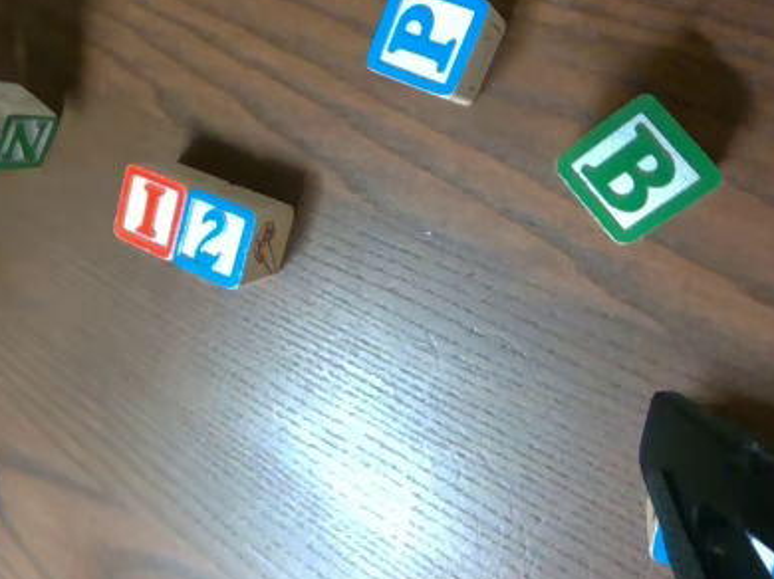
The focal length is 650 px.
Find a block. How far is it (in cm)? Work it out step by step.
Position in the image: (636, 171)
Edges: (602, 125), (674, 217)
Size in the image = √((674 - 602)² + (217 - 125)²) = 117 px
True size ≈ 3.0 cm
Distance from the camera = focal length × true size / size in the image = 650 × 3.0 / 117 = 16.7 cm
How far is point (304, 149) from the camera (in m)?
0.24
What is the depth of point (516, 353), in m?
0.22
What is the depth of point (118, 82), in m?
0.28
